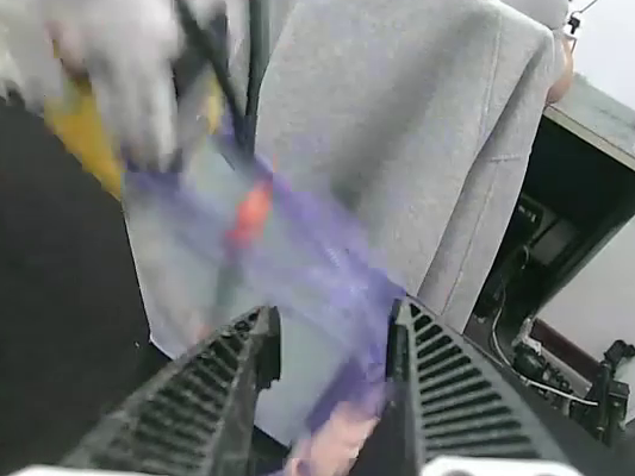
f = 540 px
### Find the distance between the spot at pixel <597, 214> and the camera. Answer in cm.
145.0

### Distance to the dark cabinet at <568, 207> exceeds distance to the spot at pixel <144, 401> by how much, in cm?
138.7

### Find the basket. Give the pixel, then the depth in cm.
basket not visible

